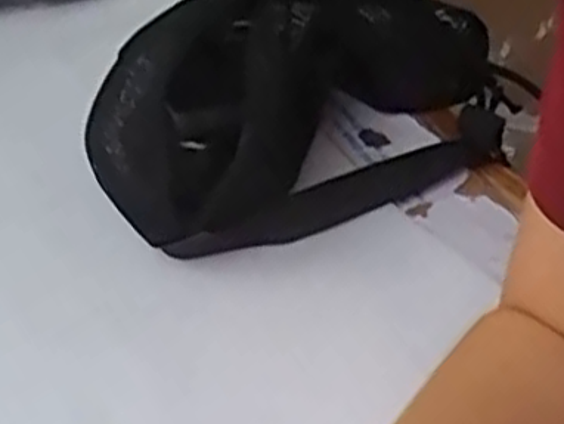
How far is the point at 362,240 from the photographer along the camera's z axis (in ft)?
1.686

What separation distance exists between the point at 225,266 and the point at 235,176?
48 millimetres

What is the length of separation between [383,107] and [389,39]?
1.63 inches

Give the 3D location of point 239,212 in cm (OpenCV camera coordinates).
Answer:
(-2.1, 0.0, 48.8)

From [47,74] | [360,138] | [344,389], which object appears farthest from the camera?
[47,74]

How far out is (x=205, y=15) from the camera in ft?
1.836

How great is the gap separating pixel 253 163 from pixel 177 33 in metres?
0.109

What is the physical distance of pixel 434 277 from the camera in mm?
517

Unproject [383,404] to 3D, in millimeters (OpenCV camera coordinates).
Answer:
(54, 103, 502)

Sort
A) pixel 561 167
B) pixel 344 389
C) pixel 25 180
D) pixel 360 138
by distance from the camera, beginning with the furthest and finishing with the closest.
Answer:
pixel 25 180, pixel 360 138, pixel 344 389, pixel 561 167

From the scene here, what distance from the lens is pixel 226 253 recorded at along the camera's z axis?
0.490 meters

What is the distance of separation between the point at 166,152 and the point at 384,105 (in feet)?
0.496

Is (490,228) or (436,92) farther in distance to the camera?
(436,92)

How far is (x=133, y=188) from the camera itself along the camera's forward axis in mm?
527

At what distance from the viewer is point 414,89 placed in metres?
0.593

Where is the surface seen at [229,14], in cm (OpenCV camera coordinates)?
(-3.1, -11.6, 56.2)

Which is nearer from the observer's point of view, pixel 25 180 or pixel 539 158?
pixel 539 158

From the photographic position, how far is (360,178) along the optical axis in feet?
1.703

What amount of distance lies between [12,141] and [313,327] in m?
0.423

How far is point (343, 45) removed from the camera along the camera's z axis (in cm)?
56.3

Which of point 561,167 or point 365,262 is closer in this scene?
point 561,167

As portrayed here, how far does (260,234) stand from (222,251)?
0.023 m

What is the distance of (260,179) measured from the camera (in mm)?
491
